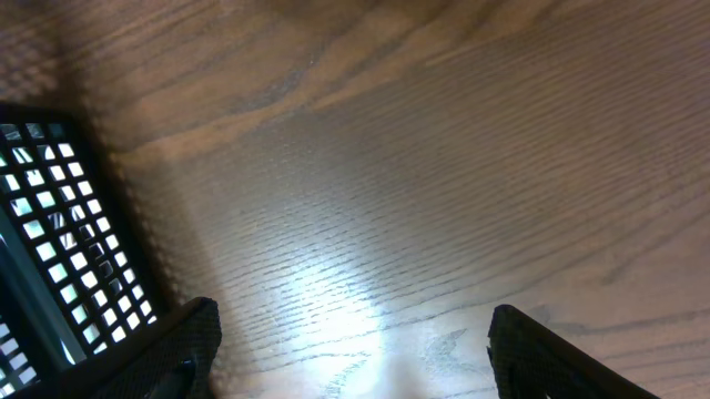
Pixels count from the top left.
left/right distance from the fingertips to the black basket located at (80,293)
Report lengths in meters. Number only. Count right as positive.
-0.145

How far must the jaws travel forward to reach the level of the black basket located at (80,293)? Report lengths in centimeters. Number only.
7.8

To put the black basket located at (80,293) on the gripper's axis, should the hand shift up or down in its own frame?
down

